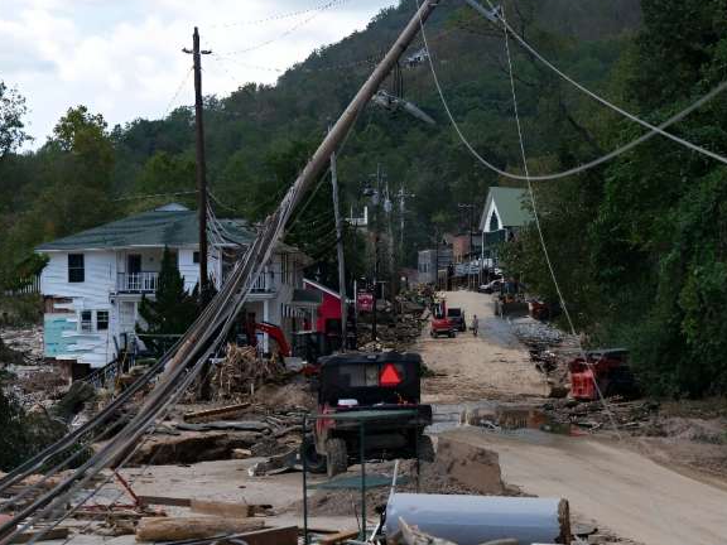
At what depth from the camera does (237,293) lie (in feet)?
68.2

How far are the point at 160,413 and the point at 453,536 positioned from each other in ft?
13.0

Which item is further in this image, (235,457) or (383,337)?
(383,337)

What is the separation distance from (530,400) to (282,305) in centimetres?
2269

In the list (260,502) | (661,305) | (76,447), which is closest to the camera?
(260,502)

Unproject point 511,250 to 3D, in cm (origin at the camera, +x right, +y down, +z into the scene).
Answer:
(757, -113, 6615)

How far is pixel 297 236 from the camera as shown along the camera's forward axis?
257 ft

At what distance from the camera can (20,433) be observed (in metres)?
28.8

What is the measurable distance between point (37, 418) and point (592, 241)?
77.9 feet

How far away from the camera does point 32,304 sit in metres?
36.4

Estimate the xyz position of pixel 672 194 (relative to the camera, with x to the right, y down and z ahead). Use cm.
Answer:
(891, -224, 3739)

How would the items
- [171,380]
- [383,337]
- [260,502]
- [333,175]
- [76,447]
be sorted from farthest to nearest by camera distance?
[383,337], [333,175], [76,447], [260,502], [171,380]

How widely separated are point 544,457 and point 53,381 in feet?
133

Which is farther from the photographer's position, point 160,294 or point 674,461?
point 160,294

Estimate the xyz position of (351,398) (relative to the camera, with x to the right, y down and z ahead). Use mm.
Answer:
(-236, 2462, 25429)

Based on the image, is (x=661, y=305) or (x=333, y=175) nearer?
(x=661, y=305)

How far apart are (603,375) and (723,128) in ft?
44.3

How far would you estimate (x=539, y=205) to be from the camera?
198 feet

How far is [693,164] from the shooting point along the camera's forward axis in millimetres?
35693

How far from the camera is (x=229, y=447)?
112 feet

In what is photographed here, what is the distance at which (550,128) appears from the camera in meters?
51.1

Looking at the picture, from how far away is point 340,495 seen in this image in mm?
21570

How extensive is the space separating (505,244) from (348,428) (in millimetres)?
45049
